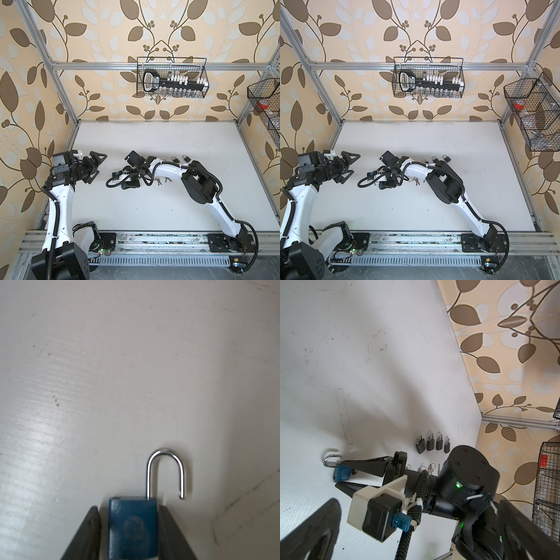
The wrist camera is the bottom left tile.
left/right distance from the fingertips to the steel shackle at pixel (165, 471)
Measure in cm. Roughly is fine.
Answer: The arm's lateral step to align the jaws with the steel shackle at pixel (165, 471) is 2 cm right.
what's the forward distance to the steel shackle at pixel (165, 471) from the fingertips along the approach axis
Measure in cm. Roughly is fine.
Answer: Projected onto the approach axis, the distance from the fingertips to the steel shackle at pixel (165, 471) comes to 2 cm.
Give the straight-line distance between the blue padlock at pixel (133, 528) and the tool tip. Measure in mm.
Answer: Distance from the claw tips to the blue padlock at pixel (133, 528) is estimated at 6 mm.
